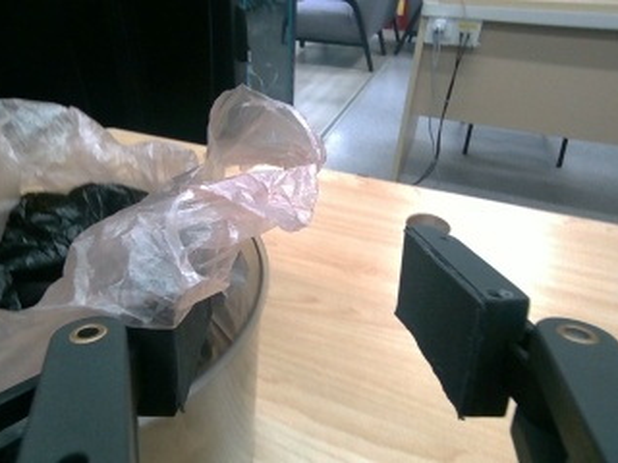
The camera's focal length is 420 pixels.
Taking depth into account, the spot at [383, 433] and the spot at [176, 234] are 26.3 centimetres apart.
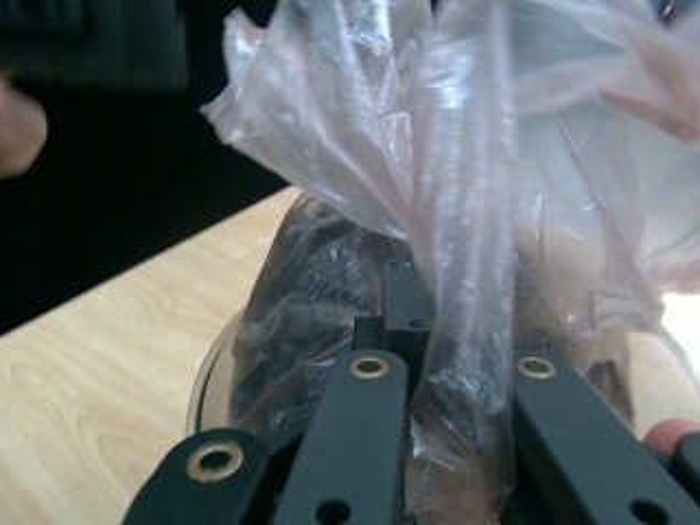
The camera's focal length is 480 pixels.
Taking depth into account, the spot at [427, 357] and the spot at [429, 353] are 0.1 centimetres apart.
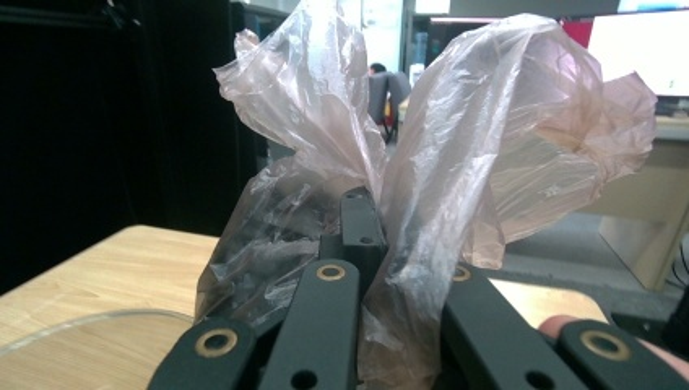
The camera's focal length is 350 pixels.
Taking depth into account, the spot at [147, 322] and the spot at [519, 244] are 187.3 centimetres apart.
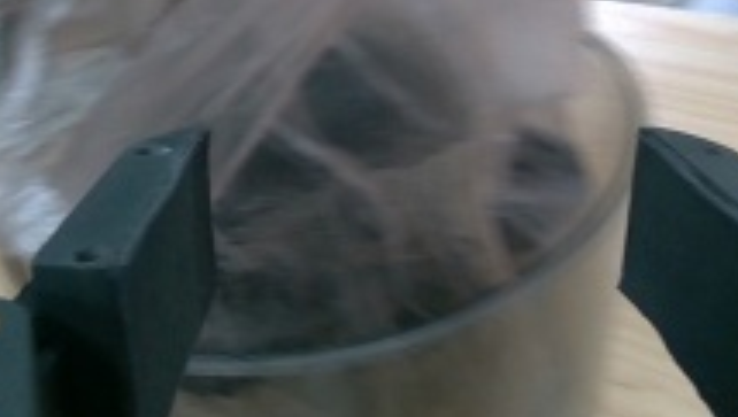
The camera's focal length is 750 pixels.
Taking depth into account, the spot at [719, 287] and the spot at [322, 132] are 9.0 centimetres apart.
